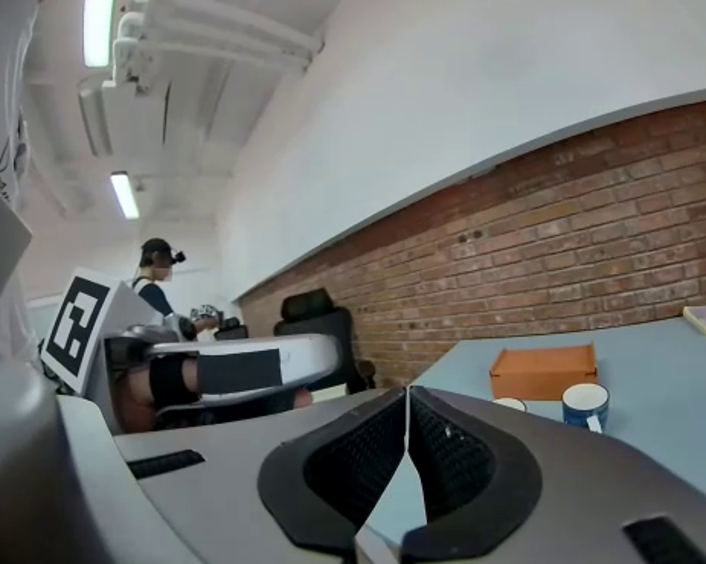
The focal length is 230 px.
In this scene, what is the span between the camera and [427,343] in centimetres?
108.9

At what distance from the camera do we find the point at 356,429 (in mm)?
75

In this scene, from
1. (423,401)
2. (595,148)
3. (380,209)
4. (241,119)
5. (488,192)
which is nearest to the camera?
(423,401)

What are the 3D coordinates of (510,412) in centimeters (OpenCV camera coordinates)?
(6.0, 5.4, 7.1)

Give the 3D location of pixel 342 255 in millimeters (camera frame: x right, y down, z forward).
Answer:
(-72, -175, 1519)

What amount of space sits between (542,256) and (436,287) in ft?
1.551

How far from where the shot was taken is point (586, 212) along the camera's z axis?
482 mm

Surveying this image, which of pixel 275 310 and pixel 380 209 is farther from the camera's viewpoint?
pixel 275 310

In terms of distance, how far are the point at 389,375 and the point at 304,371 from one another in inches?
54.33

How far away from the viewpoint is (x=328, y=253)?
164.2 cm

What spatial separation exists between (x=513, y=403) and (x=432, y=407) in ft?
1.144

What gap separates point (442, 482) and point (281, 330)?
62.84 inches

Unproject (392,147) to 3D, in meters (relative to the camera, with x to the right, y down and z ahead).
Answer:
(0.153, -0.587, 0.901)

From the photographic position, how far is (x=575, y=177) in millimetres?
486

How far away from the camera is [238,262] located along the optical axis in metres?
3.278

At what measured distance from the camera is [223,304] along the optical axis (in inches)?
163.54

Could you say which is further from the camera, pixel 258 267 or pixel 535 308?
pixel 258 267

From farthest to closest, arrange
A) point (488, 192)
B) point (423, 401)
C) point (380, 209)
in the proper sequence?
point (380, 209) > point (488, 192) > point (423, 401)

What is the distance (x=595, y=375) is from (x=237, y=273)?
3.886m

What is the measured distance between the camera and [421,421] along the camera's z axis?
8.8 centimetres

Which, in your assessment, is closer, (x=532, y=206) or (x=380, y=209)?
(x=532, y=206)

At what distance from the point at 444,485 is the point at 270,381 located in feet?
0.299

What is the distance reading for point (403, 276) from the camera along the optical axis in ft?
3.758
